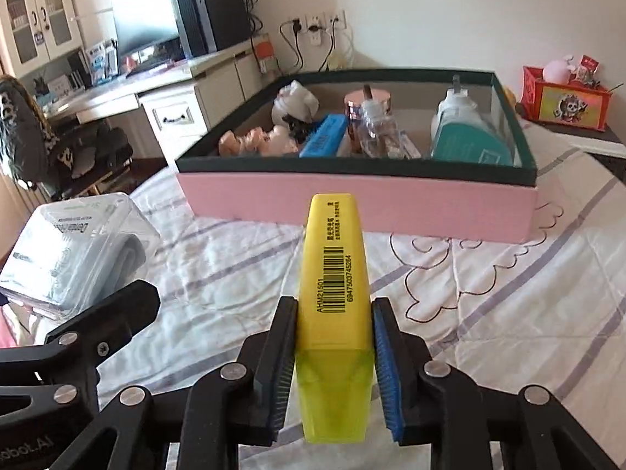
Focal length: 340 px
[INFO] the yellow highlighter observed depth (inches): 4
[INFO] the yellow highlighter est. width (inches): 1
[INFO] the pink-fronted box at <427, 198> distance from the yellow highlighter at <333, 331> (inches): 5
